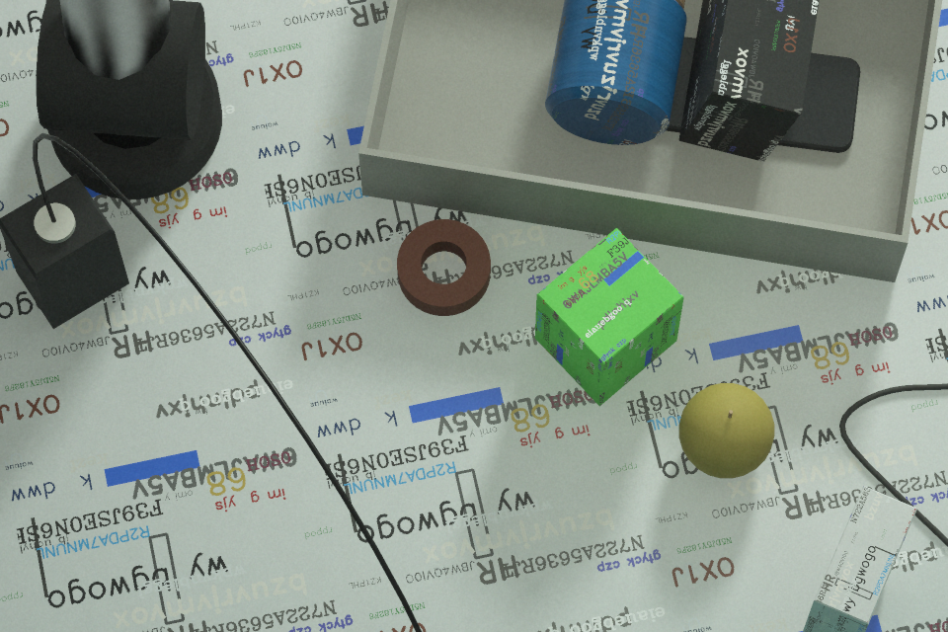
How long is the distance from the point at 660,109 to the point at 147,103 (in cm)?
35.3

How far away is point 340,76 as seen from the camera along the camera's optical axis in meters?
2.32

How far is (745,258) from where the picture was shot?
2.27 meters

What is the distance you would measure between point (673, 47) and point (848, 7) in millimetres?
160

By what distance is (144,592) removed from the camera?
86.04 inches

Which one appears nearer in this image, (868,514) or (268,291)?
(868,514)

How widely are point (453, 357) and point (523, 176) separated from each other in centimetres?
13.8

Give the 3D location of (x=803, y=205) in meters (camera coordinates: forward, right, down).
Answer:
(2.280, 0.233, -0.078)

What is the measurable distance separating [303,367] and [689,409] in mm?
272

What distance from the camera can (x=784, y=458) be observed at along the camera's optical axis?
7.274ft

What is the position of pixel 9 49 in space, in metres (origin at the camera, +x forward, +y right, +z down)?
(2.328, -0.335, -0.192)

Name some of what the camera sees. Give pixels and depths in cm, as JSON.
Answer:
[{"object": "box", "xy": [607, 316], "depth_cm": 216.1}]

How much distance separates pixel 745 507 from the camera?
2.21 metres

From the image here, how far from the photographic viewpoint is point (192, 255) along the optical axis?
2.27 m

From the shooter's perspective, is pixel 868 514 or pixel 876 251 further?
pixel 876 251

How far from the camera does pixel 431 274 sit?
2.27m

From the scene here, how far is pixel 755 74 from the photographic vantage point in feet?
7.25

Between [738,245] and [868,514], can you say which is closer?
[868,514]
